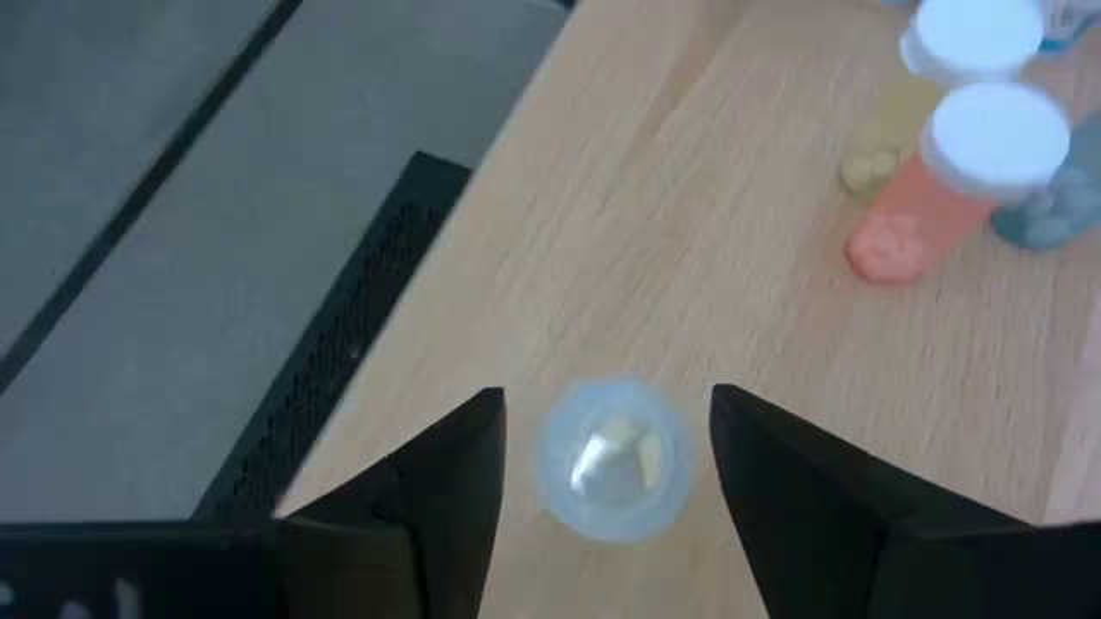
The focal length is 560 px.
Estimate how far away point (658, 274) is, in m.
0.184
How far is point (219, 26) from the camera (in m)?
1.548
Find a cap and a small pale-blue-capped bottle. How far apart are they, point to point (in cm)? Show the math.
Cap: at (995, 136), depth ≈ 11.7 cm
Small pale-blue-capped bottle: at (1038, 222), depth ≈ 16.3 cm
Offset across the image ≈ 5.0 cm
Depth offset = 16.3 − 11.7 = 4.6 cm
Distance = √(offset across the image² + depth offset²) = √(5.0² + 4.6²) = 6.8 cm
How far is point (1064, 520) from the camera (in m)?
0.147
